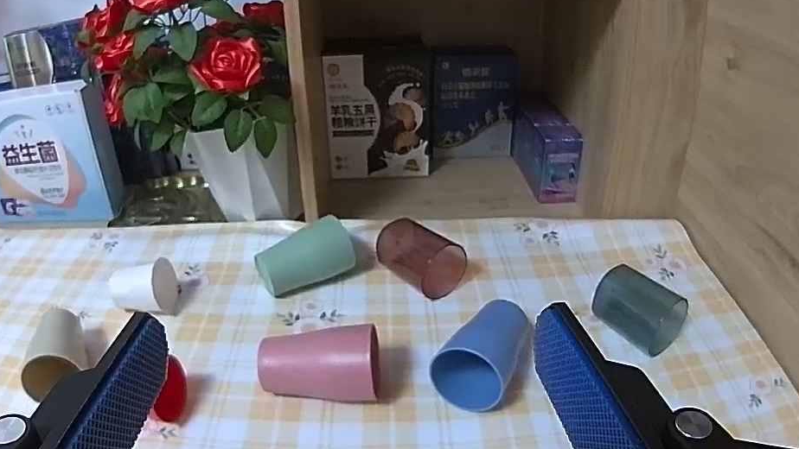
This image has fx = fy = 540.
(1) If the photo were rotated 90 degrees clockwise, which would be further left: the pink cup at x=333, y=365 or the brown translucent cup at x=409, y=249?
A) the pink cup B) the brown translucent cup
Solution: A) the pink cup
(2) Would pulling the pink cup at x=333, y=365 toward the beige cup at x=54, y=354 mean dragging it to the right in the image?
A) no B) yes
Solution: A) no
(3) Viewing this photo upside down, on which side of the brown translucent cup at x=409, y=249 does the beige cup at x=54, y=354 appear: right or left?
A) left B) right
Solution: B) right
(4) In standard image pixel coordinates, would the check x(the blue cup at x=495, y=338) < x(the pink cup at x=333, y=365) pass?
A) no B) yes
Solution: A) no
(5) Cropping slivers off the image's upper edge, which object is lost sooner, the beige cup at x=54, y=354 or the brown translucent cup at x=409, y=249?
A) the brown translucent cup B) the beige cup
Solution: A) the brown translucent cup
